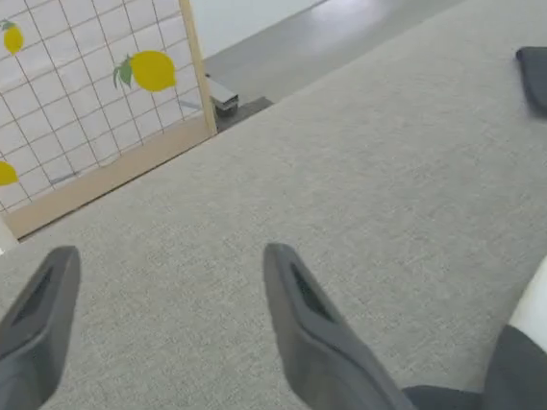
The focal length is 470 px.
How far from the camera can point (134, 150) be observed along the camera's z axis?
93.1 cm

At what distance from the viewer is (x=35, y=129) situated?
775mm

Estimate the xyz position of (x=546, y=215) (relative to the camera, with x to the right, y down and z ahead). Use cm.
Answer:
(15.2, 0.7, 31.3)

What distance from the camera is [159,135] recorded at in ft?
3.120

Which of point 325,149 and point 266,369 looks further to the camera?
point 325,149

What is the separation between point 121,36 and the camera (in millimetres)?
793

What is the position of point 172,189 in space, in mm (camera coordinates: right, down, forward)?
(-80, -13, 374)

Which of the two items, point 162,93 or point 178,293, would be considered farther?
point 162,93

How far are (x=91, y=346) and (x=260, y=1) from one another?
42.60 inches

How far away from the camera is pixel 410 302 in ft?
0.903

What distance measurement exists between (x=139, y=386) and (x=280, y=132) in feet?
0.797

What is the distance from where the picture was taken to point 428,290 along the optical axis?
281 millimetres

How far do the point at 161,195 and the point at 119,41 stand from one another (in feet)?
1.767

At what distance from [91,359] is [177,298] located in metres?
0.064

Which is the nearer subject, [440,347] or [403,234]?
[440,347]

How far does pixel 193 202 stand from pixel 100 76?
557mm

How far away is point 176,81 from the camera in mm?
911

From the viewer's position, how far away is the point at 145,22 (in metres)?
0.809

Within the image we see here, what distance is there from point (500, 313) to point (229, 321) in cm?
13.7

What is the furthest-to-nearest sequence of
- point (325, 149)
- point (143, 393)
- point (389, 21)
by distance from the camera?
point (389, 21) > point (325, 149) > point (143, 393)

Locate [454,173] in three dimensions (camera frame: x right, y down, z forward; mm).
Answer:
(114, -20, 347)

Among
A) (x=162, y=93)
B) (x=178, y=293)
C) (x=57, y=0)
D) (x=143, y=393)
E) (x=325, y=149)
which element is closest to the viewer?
(x=143, y=393)

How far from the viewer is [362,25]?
133.3cm
